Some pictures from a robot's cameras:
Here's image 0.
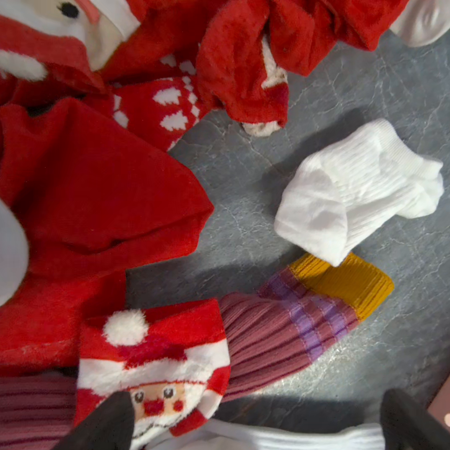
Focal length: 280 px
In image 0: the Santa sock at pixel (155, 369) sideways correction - left: 5.3 centimeters
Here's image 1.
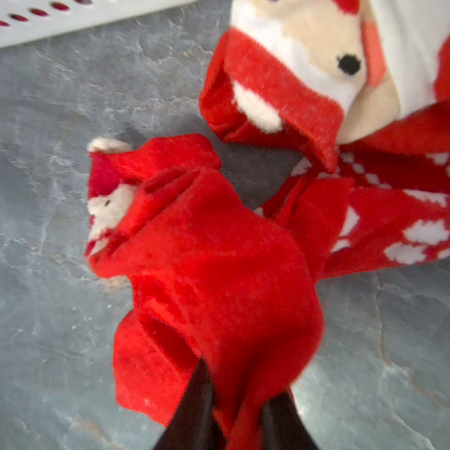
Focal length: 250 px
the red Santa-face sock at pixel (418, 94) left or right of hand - right
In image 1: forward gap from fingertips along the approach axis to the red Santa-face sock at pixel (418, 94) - 2.4 centimeters
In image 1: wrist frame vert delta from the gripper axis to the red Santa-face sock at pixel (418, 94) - up: 8.4 centimeters
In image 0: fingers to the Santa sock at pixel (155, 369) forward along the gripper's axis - 4.8 centimeters
